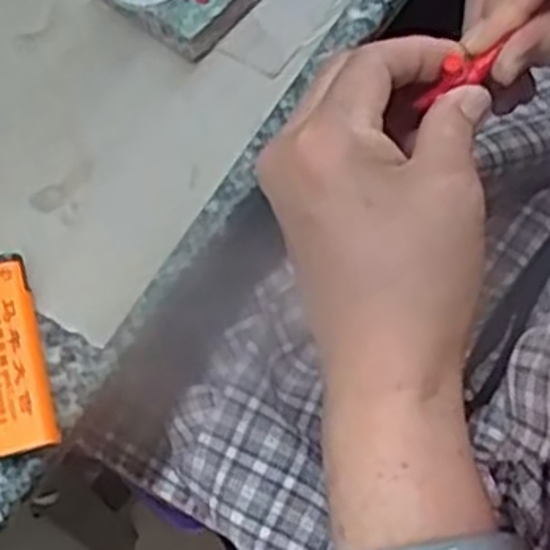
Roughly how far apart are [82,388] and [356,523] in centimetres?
13.0

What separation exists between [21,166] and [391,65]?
168 millimetres

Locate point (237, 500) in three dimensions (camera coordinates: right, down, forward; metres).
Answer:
(-0.016, 0.095, 0.430)

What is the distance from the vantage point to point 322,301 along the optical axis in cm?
33.0

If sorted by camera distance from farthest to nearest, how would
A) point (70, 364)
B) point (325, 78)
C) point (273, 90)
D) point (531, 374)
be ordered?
1. point (273, 90)
2. point (70, 364)
3. point (325, 78)
4. point (531, 374)

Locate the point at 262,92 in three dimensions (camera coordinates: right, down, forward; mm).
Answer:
(-6, -79, 439)

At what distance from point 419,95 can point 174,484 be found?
0.235m

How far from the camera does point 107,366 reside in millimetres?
396

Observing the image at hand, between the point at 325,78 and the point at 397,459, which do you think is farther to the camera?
the point at 325,78

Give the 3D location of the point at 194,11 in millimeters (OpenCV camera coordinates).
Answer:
(-34, -112, 431)

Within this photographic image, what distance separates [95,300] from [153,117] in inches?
3.39

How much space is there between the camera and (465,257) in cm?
32.6

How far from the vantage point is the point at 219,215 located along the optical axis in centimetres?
42.0

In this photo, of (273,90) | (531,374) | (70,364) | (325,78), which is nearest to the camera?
(531,374)

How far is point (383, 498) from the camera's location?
0.308 meters

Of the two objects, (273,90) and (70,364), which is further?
(273,90)

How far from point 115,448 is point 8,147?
165 millimetres

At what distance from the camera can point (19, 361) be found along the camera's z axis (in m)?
0.381

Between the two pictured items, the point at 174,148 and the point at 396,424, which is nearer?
the point at 396,424

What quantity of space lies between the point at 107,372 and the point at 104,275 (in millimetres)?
40

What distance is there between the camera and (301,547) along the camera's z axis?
1.374ft

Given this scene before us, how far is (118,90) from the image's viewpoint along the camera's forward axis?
442mm

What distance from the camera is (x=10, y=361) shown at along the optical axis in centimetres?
38.1
